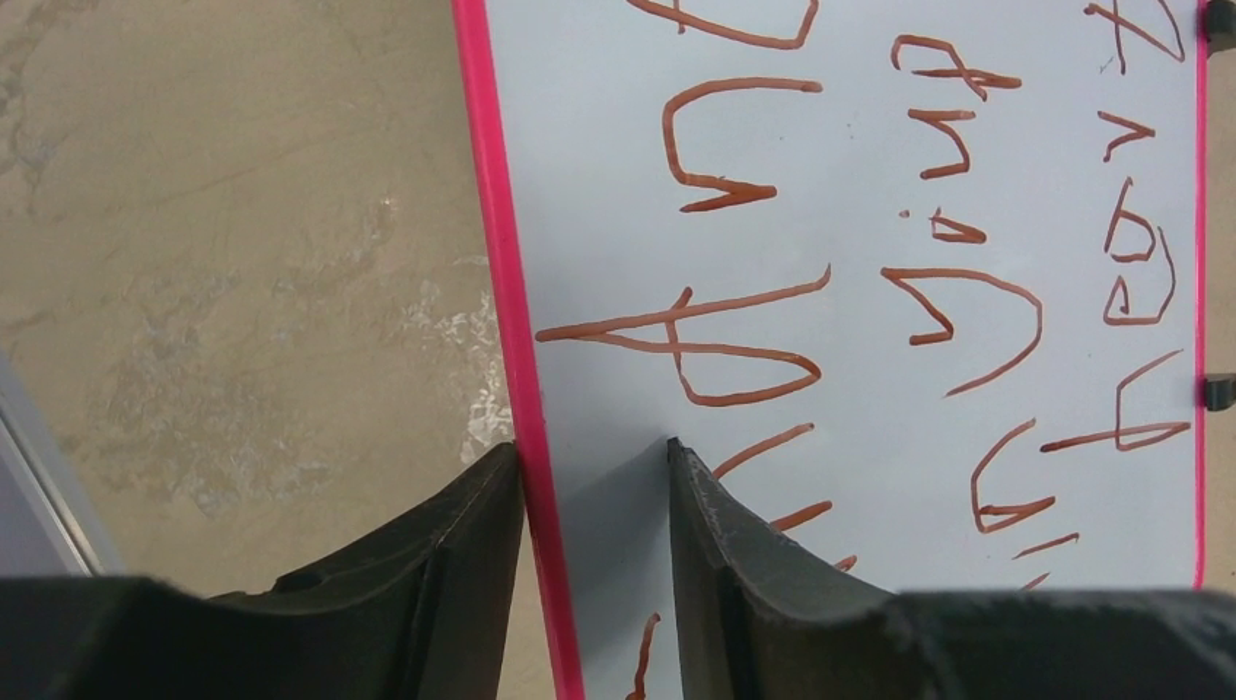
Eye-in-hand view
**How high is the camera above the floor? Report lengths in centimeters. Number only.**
30.5

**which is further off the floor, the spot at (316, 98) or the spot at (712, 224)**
spot at (712, 224)

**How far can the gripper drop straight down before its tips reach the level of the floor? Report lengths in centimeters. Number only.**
16.1

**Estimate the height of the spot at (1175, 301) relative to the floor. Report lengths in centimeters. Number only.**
4.7

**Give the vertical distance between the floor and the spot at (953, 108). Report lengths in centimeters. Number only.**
10.6

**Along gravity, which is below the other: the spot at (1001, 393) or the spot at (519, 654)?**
spot at (519, 654)

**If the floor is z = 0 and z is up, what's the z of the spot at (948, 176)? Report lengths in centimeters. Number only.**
10.8

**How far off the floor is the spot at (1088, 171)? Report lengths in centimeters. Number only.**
7.4

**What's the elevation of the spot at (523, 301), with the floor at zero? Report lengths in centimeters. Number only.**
17.0

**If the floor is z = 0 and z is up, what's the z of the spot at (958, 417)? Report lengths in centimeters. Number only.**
10.8

